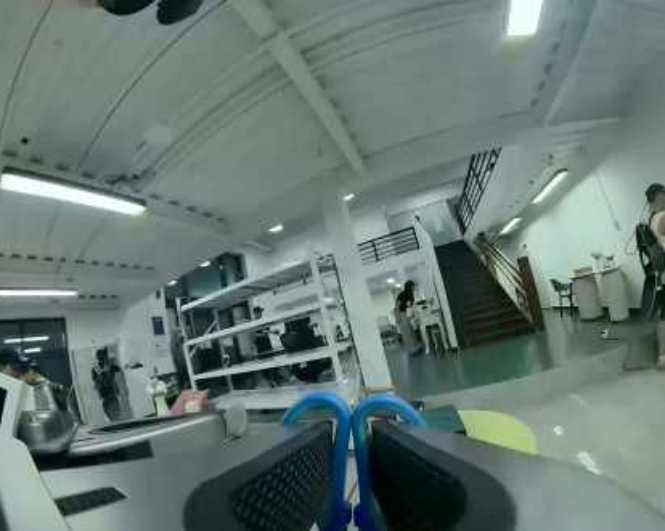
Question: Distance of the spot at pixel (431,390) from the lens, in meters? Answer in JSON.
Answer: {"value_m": 2.14}

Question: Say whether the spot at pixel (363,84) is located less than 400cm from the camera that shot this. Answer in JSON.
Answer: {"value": true}

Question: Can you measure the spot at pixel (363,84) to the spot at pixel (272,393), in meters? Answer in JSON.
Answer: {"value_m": 3.04}

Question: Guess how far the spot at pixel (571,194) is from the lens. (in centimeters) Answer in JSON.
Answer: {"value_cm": 290}

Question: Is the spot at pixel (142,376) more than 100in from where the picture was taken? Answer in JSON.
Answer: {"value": true}

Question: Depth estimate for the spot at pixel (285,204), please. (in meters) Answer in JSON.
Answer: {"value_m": 2.81}

